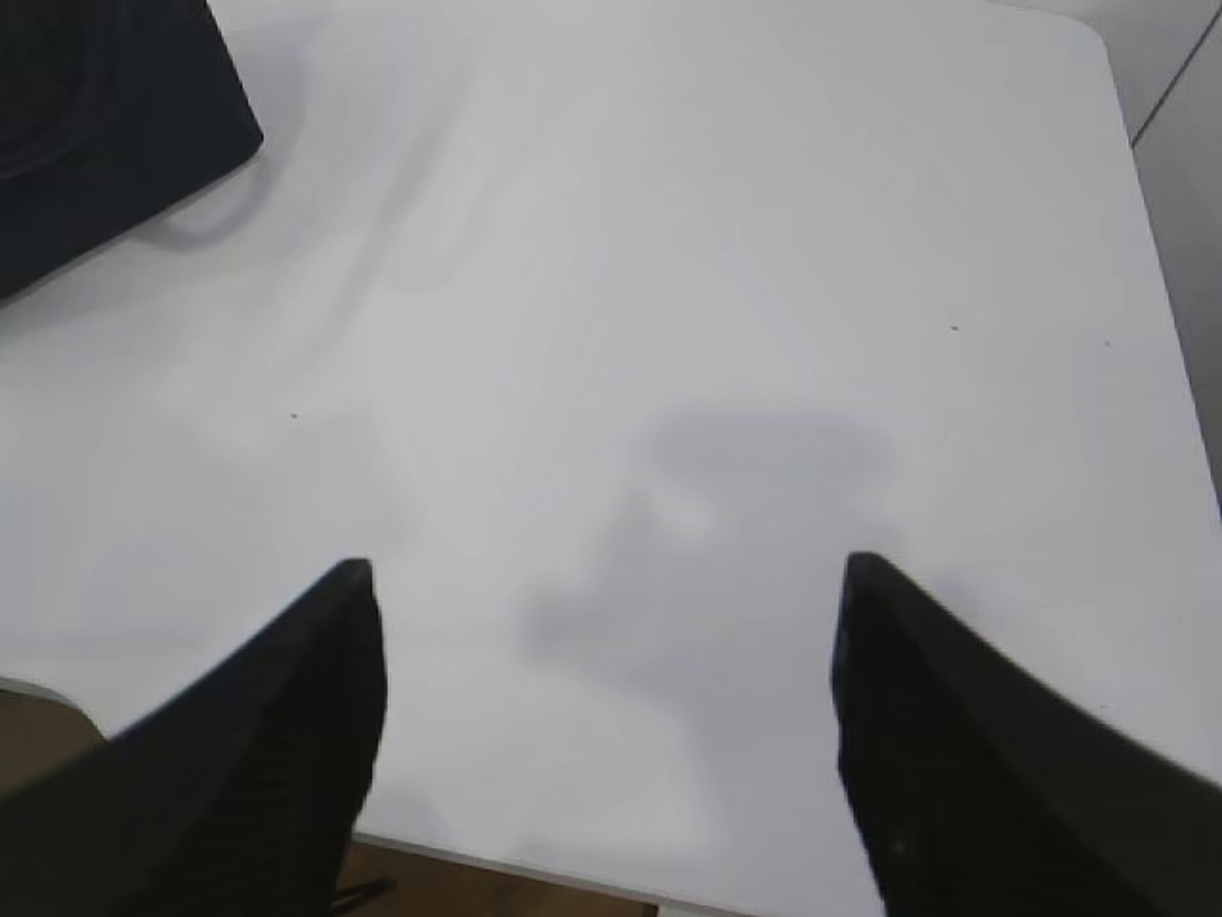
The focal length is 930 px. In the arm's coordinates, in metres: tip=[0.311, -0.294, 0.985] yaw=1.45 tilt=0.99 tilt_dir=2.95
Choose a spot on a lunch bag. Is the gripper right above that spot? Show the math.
Lunch bag: at (96, 115)
Spot straight below the gripper: (521, 867)
Gap right in the image: about -0.179 m
Gap up in the image: about 0.266 m
Image right, in the arm's axes = (cos(yaw), sin(yaw)) = (cos(1.45), sin(1.45)) = (0.121, 0.993)
Image up, in the arm's axes = (-sin(yaw), cos(yaw)) = (-0.993, 0.121)
Move = gap right * image right + gap up * image up = -0.179 * (0.121, 0.993) + 0.266 * (-0.993, 0.121) = (-0.286, -0.146) m
Goal = tip + move = (0.311, -0.294) + (-0.286, -0.146) = (0.025, -0.440) m
Length of the move = sqrt((-0.286)^2 + (-0.146)^2) = 0.321 m
Lined up (within 0.02 m)? 0.321 >= 0.02, so no
